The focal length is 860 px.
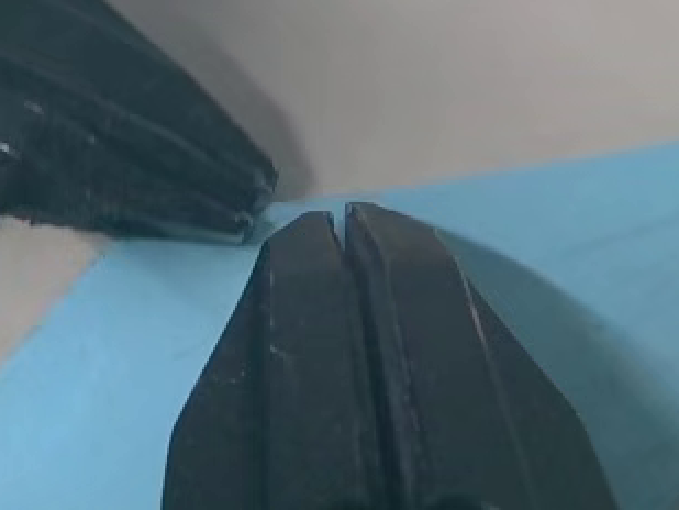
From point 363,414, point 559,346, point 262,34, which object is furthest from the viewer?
point 262,34

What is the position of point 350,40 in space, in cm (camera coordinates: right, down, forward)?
(0.1, -3.0, 11.7)

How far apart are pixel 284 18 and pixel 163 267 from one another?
0.040m

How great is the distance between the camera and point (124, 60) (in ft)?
0.339

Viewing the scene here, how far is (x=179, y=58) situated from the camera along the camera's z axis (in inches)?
5.06

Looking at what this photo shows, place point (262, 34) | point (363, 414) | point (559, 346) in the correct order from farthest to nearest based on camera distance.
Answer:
point (262, 34) → point (559, 346) → point (363, 414)

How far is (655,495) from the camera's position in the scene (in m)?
0.083

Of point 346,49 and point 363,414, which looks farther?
point 346,49

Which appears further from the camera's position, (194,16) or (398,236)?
(194,16)

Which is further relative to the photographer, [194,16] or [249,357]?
[194,16]

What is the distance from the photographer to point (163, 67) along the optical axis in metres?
0.104

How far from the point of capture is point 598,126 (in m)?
0.098

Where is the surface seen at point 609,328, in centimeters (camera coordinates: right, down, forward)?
(2.7, 0.7, 8.9)

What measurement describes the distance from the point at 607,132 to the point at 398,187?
0.025 meters

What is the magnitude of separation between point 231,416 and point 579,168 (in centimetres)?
5.1

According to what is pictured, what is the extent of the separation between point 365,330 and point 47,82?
0.053 metres

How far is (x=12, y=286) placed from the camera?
0.415ft

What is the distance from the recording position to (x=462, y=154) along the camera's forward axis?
105 mm

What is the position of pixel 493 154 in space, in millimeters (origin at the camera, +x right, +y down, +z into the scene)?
(18, -12, 103)

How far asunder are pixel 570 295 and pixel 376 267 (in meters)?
0.025

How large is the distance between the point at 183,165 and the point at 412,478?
54mm

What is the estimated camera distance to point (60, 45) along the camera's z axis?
102mm

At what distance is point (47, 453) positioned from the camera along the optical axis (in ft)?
0.376
